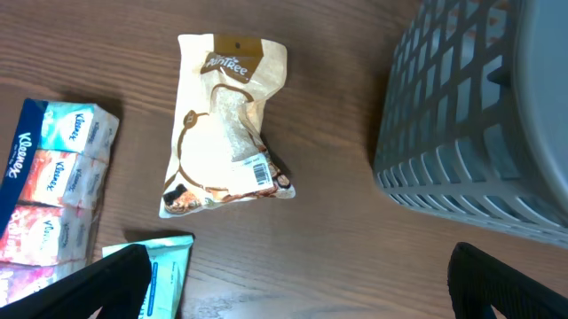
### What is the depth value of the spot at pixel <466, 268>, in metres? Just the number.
0.078

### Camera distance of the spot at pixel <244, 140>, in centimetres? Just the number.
33.5

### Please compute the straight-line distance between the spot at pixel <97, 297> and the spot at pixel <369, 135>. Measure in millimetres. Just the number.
353

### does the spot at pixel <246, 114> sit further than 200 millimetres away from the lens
Yes.

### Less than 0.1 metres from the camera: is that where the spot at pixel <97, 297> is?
Yes.

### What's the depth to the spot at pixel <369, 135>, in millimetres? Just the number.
380

